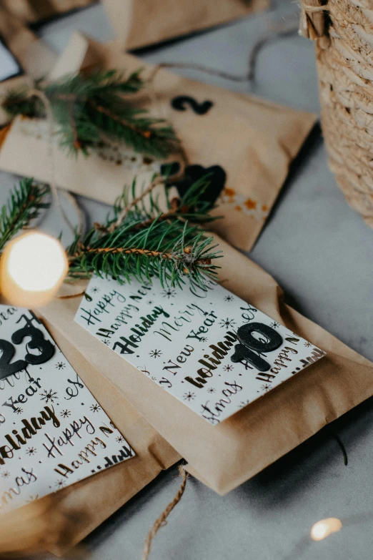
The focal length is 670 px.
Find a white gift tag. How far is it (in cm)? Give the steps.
Position in the image: (195, 341)
Edges: (81, 305), (298, 371)
Apparent size = sqrt((298 - 81)**2 + (371 - 305)**2) = 227 px
Physical size ~ 9.6 cm
Distance from the camera = focal length * physical size / apparent size = 670 * 9.6 / 227 = 28.3 cm
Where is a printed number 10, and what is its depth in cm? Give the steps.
Position in the image: (256, 344)
Edges: (236, 362), (271, 327)
Apparent size = sqrt((271 - 236)**2 + (362 - 327)**2) = 49 px
Physical size ~ 2.1 cm
Distance from the camera = focal length * physical size / apparent size = 670 * 2.1 / 49 = 28.7 cm
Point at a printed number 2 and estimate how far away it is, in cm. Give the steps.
Position in the image: (192, 104)
Edges: (171, 101), (211, 107)
Apparent size = sqrt((211 - 171)**2 + (107 - 101)**2) = 40 px
Physical size ~ 2.4 cm
Distance from the camera = focal length * physical size / apparent size = 670 * 2.4 / 40 = 40.2 cm
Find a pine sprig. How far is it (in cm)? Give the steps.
Position in the image: (149, 242)
Edges: (68, 253), (211, 237)
Apparent size = sqrt((211 - 68)**2 + (253 - 237)**2) = 144 px
Physical size ~ 6.5 cm
Distance from the camera = focal length * physical size / apparent size = 670 * 6.5 / 144 = 30.2 cm
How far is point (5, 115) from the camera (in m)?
0.400
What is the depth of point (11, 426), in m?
0.278
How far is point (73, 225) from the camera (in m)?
0.373
